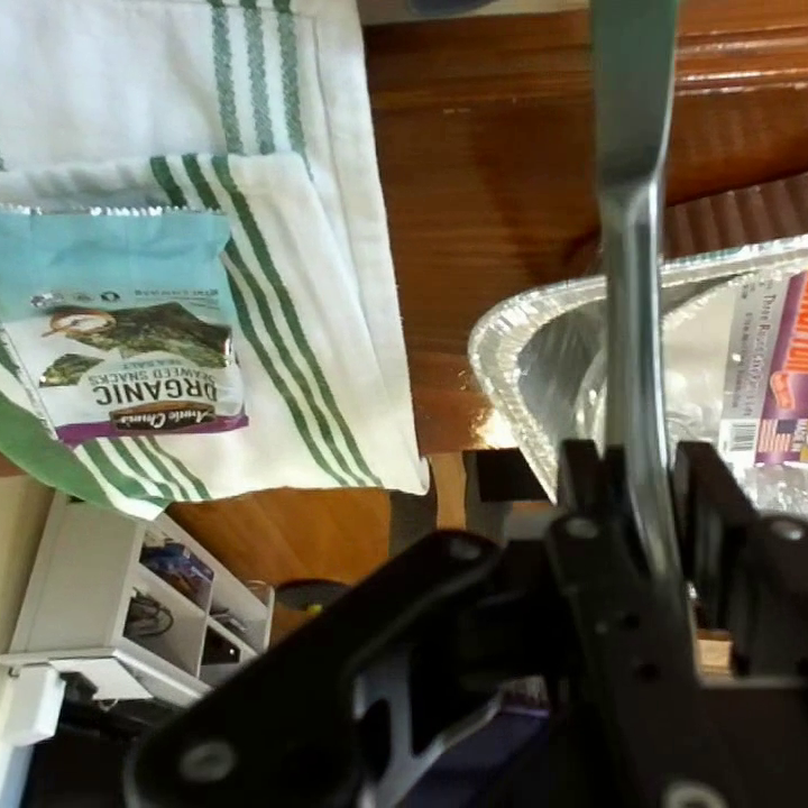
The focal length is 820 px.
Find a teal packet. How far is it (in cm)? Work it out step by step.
Location: (100, 278)
Edge pixels: (0, 328), (235, 307)
Size in the image = √((235 − 0)² + (328 − 307)²) = 236 px
Physical size ≈ 8.4 cm
Depth = focal length × physical size ÷ size in the image = 820 × 8.4 ÷ 236 = 29.2 cm
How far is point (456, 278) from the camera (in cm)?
38.0
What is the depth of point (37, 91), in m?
0.30
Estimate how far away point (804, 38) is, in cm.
29.5
